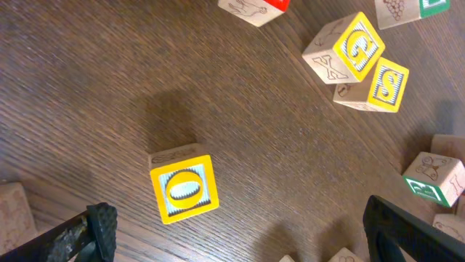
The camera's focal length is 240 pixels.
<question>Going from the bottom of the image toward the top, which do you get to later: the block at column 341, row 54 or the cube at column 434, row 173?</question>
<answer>The block.</answer>
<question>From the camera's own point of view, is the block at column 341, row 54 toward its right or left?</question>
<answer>Right.</answer>
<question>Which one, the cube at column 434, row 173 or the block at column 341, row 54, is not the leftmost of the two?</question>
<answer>The cube.</answer>
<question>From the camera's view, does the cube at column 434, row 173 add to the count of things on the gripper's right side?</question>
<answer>Yes.</answer>
